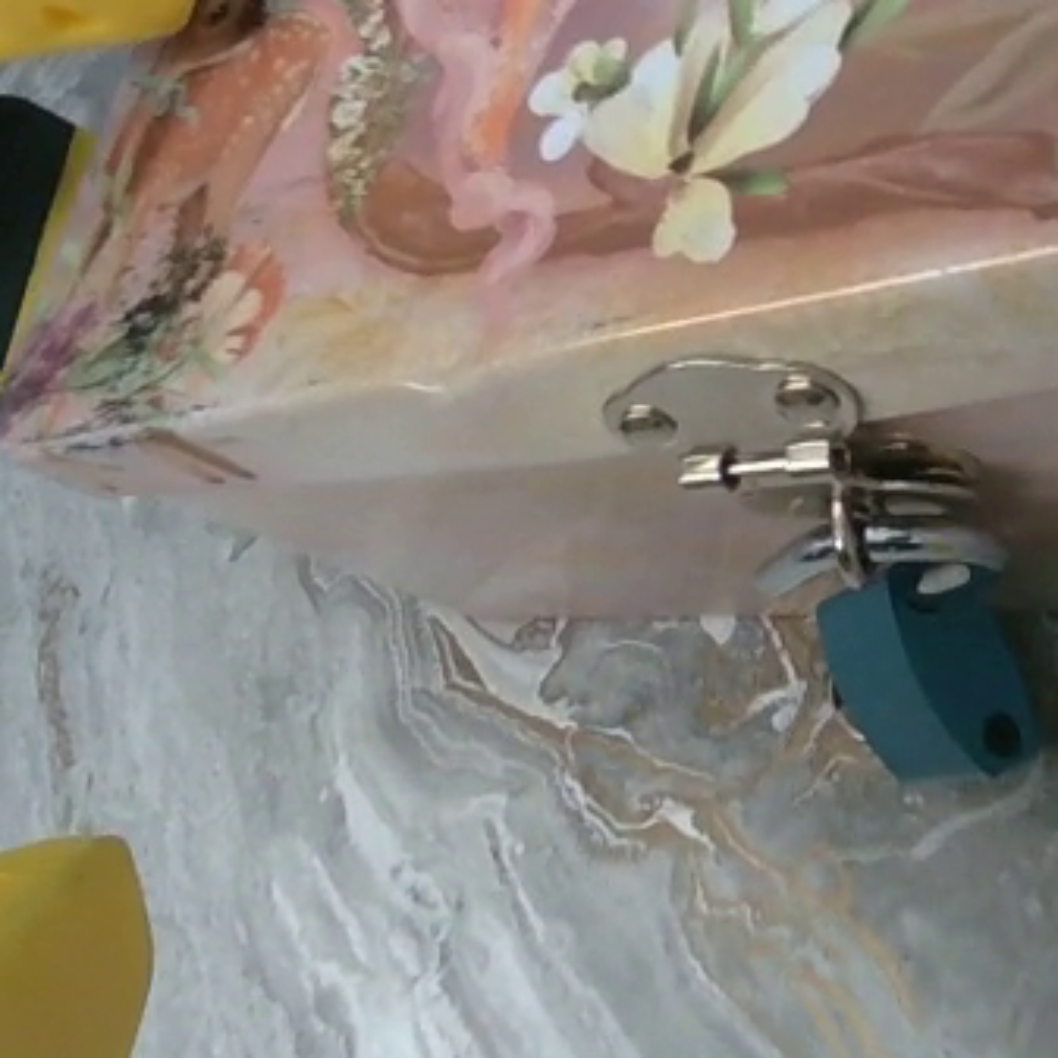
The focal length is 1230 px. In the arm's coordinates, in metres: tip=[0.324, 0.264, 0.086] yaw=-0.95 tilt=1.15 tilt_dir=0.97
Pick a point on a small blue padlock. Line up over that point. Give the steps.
Small blue padlock: pixel (933, 673)
Where the gripper would land: (1014, 988)
Error right in the picture ≈ 0.011 m (as if seen from straight overhead; perspective puts the point's pixel left of the landing spot)
Error up in the picture ≈ 0.024 m
Picture right, in the arm's axes = (cos(yaw), sin(yaw)) = (cos(-0.95), sin(-0.95)) = (0.582, -0.813)
Picture up, in the arm's axes = (-sin(yaw), cos(yaw)) = (0.813, 0.582)
Move = error right × picture right + error up × picture up = 0.011 × (0.582, -0.813) + 0.024 × (0.813, 0.582) = (0.026, 0.005) m
Target = tip + move = (0.324, 0.264) + (0.026, 0.005) = (0.350, 0.269) m
Length of the move = √(0.026² + 0.005²) = 0.026 m
Already lined up (within 0.02 m)? 0.026 ≥ 0.02, so no
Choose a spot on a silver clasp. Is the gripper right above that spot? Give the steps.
Silver clasp: pixel (792, 456)
Where the gripper would land: (1014, 988)
Error right in the picture ≈ 0.017 m (as if seen from straight overhead; perspective puts the point's pixel left of the landing spot)
Error up in the picture ≈ 0.031 m
Picture right, in the arm's axes = (cos(yaw), sin(yaw)) = (cos(-0.95), sin(-0.95)) = (0.582, -0.813)
Picture up, in the arm's axes = (-sin(yaw), cos(yaw)) = (0.813, 0.582)
Move = error right × picture right + error up × picture up = 0.017 × (0.582, -0.813) + 0.031 × (0.813, 0.582) = (0.035, 0.004) m
Target = tip + move = (0.324, 0.264) + (0.035, 0.004) = (0.359, 0.268) m
Length of the move = √(0.035² + 0.004²) = 0.035 m
Lined up (within 0.02 m)? 0.035 ≥ 0.02, so no
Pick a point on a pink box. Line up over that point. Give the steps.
Pink box: pixel (943, 17)
Where the gripper would land: (1014, 988)
Error right in the picture ≈ 0.043 m (as if seen from straight overhead; perspective puts the point's pixel left of the landing spot)
Error up in the picture ≈ 0.048 m
Picture right, in the arm's axes = (cos(yaw), sin(yaw)) = (cos(-0.95), sin(-0.95)) = (0.582, -0.813)
Picture up, in the arm's axes = (-sin(yaw), cos(yaw)) = (0.813, 0.582)
Move = error right × picture right + error up × picture up = 0.043 × (0.582, -0.813) + 0.048 × (0.813, 0.582) = (0.064, -0.007) m
Target = tip + move = (0.324, 0.264) + (0.064, -0.007) = (0.388, 0.257) m
Length of the move = √(0.064² + (-0.007)²) = 0.064 m
Already lined up (within 0.02 m)? 0.064 ≥ 0.02, so no
